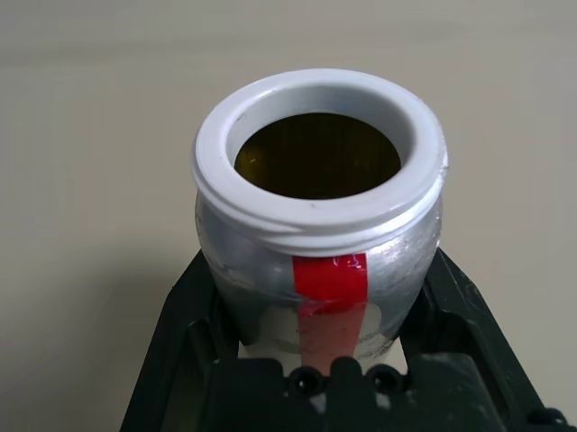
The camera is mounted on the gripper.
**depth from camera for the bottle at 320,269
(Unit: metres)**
It's about 0.064 m away.

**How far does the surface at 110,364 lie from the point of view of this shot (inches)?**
Estimated at 6.3 in.

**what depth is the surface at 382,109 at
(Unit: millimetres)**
77 mm from the camera.

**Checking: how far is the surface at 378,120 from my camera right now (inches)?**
It's 3.1 in away.

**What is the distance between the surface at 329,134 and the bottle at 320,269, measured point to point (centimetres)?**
That's roughly 4.0 cm.

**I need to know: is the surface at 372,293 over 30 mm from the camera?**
yes

